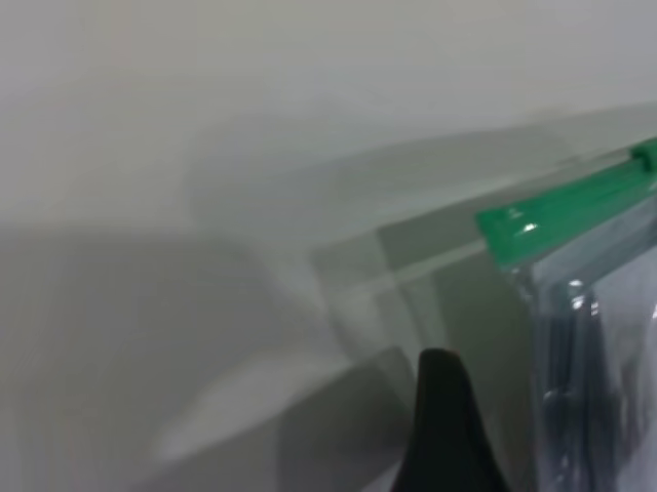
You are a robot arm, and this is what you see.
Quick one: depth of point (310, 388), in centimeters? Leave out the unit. 13
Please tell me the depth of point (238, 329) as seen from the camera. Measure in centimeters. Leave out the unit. 12
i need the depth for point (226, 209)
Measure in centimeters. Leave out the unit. 12
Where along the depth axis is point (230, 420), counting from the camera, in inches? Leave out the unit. 5
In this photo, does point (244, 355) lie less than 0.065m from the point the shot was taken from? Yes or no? no
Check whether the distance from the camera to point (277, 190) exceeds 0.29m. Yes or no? no
